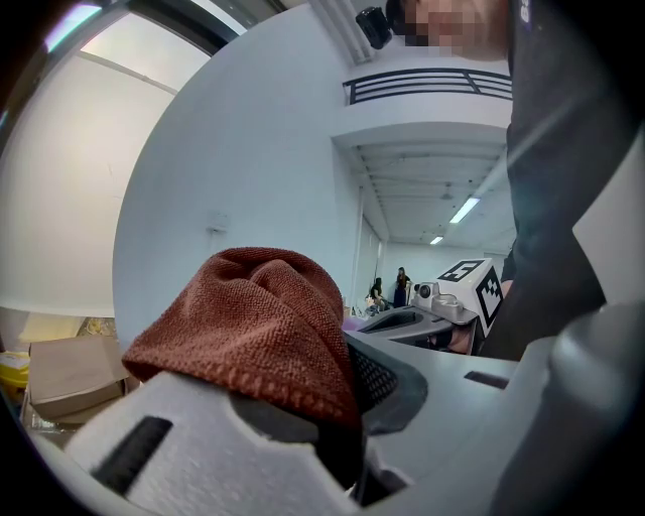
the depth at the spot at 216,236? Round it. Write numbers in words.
fifty-five centimetres

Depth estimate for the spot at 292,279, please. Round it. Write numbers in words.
eight centimetres

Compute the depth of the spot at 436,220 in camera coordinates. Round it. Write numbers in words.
two hundred ninety-nine centimetres

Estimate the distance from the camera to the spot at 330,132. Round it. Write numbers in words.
one hundred twenty-five centimetres

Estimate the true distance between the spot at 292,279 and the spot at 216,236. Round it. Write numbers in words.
sixty-three centimetres

